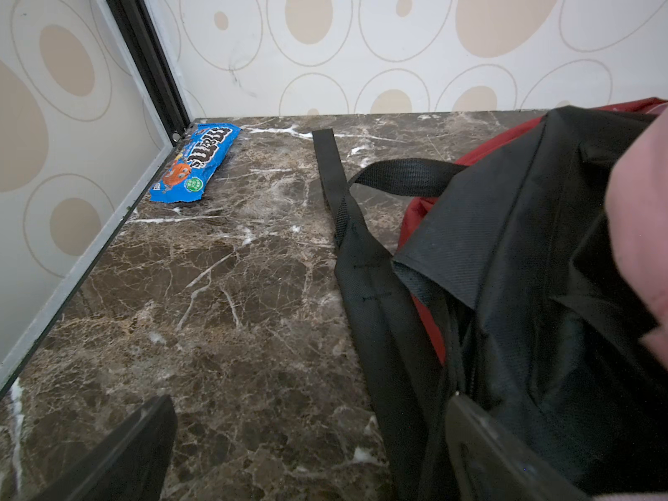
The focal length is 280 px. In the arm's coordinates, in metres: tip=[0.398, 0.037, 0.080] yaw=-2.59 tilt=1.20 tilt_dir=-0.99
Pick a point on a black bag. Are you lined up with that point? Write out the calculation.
Black bag: pixel (504, 261)
Where the gripper would land if lowered vertically: (319, 448)
Gap right in the image ≈ 0.098 m
Gap up in the image ≈ 0.062 m
Image right, in the arm's axes = (cos(yaw), sin(yaw)) = (cos(-2.59), sin(-2.59)) = (-0.852, -0.524)
Image up, in the arm's axes = (-sin(yaw), cos(yaw)) = (0.524, -0.852)
Move = gap right × image right + gap up × image up = 0.098 × (-0.852, -0.524) + 0.062 × (0.524, -0.852) = (-0.051, -0.104) m
Target = tip + move = (0.398, 0.037) + (-0.051, -0.104) = (0.347, -0.067) m
Distance to move = √((-0.051)² + (-0.104)²) = 0.116 m
Lined up (within 0.02 m)? 0.116 ≥ 0.02, so no
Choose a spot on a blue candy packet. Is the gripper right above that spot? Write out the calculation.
Blue candy packet: pixel (181, 185)
Where the gripper would land if lowered vertically: (319, 448)
Gap right in the image ≈ -0.131 m
Gap up in the image ≈ 0.207 m
Image right, in the arm's axes = (cos(yaw), sin(yaw)) = (cos(-2.59), sin(-2.59)) = (-0.852, -0.524)
Image up, in the arm's axes = (-sin(yaw), cos(yaw)) = (0.524, -0.852)
Move = gap right × image right + gap up × image up = -0.131 × (-0.852, -0.524) + 0.207 × (0.524, -0.852) = (0.220, -0.108) m
Target = tip + move = (0.398, 0.037) + (0.220, -0.108) = (0.618, -0.071) m
Distance to move = √(0.220² + (-0.108)²) = 0.245 m
Lined up (within 0.02 m)? 0.245 ≥ 0.02, so no
